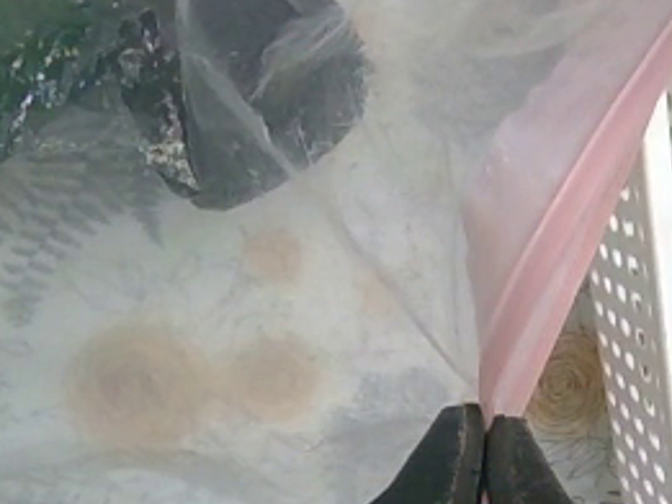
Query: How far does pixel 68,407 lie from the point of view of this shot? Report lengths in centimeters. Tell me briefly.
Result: Seen from the camera, pixel 68,407 lies at a depth of 31.0 cm.
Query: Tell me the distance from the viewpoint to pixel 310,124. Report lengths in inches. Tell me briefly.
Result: The camera is separated from pixel 310,124 by 12.3 in.
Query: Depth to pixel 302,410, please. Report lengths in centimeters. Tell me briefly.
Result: In this image, the depth of pixel 302,410 is roughly 32.9 cm.
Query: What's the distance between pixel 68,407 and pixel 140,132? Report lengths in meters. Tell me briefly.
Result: The actual distance between pixel 68,407 and pixel 140,132 is close to 0.084 m.
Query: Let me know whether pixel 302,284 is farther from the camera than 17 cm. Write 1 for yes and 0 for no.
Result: 1
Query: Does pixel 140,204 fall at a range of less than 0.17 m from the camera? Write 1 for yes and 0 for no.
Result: 0
